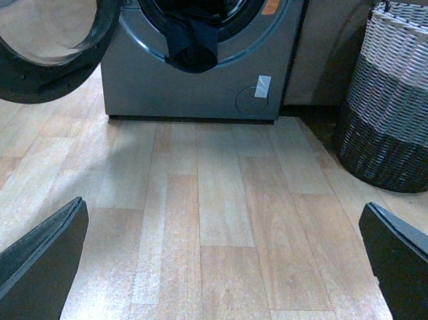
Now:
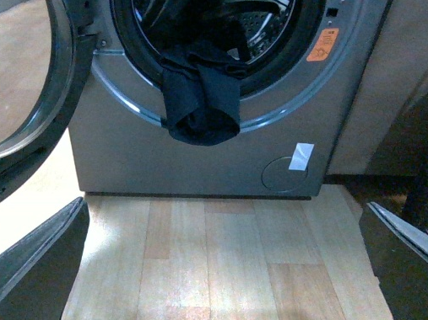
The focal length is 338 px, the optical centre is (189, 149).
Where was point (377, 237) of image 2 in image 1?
on the gripper
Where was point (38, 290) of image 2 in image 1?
on the gripper
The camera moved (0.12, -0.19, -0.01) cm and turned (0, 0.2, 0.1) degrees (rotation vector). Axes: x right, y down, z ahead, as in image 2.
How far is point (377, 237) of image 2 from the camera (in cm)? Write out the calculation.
In image 1: it moves with the camera, so can't triangulate
Depth ≈ 9.2 cm
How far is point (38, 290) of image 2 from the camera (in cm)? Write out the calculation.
In image 1: it moves with the camera, so can't triangulate
Depth ≈ 7.5 cm
